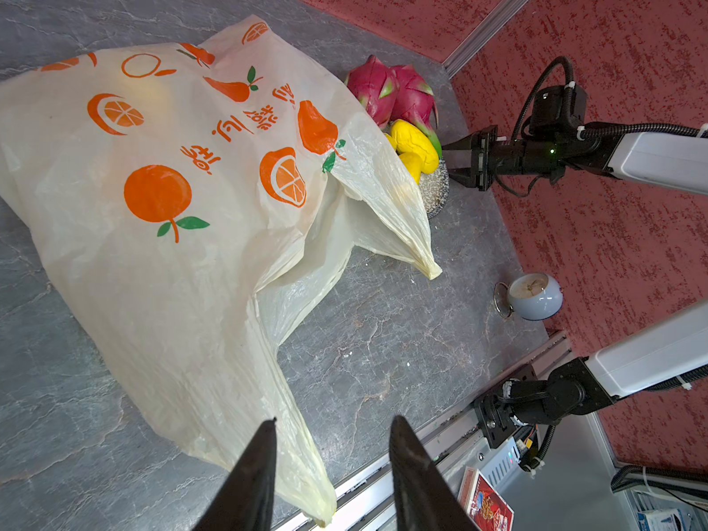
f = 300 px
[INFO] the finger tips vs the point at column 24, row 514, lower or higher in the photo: higher
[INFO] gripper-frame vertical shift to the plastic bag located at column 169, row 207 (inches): up: 1.1
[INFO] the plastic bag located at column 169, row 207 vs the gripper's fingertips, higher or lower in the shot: higher
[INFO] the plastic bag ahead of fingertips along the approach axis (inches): 5.4
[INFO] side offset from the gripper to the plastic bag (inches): left: 4.4
